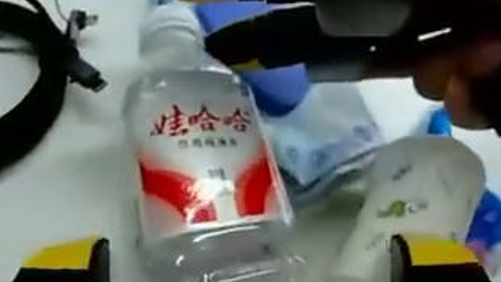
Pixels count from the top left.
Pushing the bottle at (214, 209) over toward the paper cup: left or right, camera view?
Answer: right
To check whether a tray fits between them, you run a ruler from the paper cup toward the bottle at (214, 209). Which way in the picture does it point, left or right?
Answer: left
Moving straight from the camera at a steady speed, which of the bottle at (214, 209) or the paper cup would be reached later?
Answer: the paper cup
